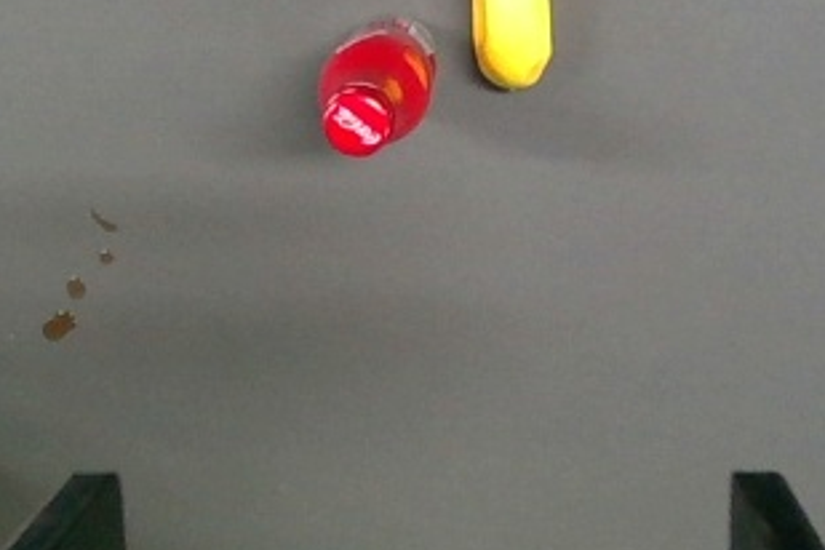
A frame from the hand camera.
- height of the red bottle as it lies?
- 18.6 cm
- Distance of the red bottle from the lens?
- 42.3 cm
